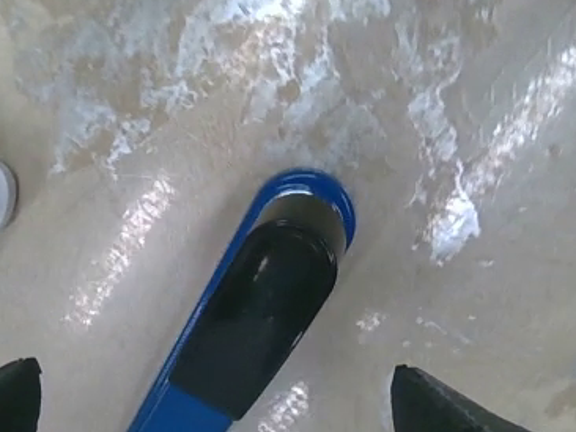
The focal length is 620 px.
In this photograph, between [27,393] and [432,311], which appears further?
[432,311]

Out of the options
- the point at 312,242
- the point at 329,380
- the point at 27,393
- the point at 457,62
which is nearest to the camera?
the point at 27,393

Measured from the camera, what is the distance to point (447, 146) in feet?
0.70

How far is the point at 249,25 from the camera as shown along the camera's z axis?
0.688ft

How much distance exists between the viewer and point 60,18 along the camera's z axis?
0.697ft

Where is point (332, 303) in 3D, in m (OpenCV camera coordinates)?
(0.016, 0.032, 0.224)

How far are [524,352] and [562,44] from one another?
0.10 metres

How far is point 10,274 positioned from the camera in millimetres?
229

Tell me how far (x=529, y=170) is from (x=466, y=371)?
75mm

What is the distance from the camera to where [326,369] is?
228 millimetres

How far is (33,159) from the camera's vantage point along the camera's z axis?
22.1cm

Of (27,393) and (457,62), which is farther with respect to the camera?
(457,62)

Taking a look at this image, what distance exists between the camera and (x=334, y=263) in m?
0.17

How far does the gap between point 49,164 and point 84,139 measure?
16mm

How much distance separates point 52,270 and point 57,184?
0.03 meters

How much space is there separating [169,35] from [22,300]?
0.375 feet

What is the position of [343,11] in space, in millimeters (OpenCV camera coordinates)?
(18, -66, 208)

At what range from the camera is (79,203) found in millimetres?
223

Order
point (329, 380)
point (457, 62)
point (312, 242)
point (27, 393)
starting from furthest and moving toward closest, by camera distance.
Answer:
1. point (329, 380)
2. point (457, 62)
3. point (312, 242)
4. point (27, 393)

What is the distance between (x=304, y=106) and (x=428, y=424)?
126 millimetres

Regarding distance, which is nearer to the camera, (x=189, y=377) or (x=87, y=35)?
(x=189, y=377)

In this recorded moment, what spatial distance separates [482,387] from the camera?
0.23 m

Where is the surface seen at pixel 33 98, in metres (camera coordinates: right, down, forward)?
(-0.091, -0.042, 0.217)
